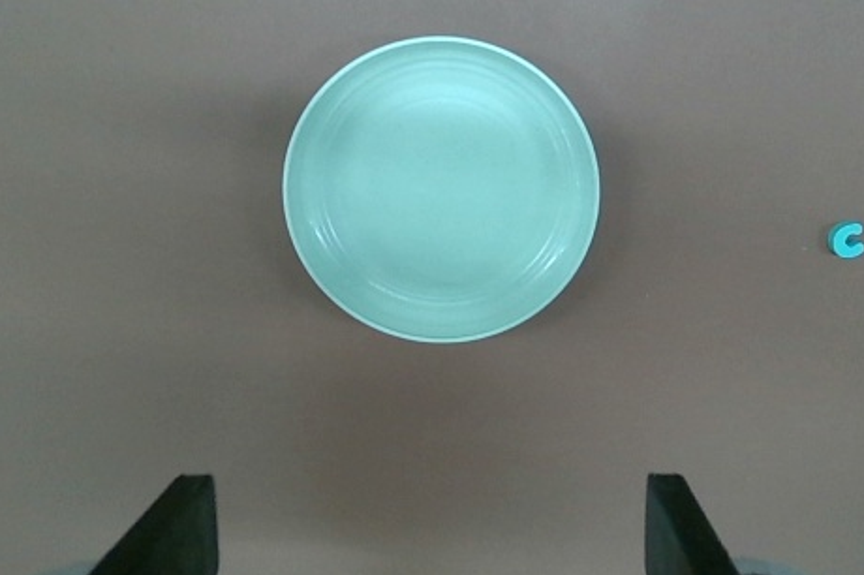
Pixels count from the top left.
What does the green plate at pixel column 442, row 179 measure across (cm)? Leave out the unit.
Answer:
19.5
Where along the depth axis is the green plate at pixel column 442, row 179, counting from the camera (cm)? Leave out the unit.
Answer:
47.1
